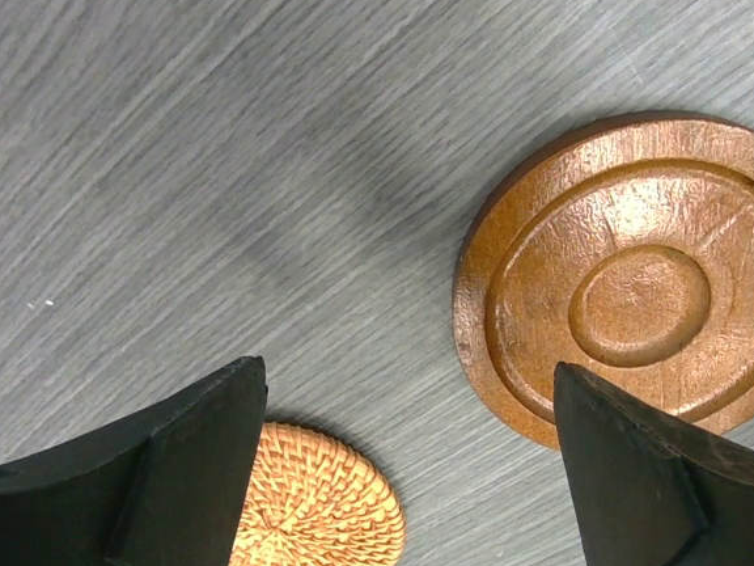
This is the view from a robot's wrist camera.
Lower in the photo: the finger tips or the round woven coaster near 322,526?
The round woven coaster near 322,526.
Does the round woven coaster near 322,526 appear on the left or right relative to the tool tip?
Left.
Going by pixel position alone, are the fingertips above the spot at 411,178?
No.
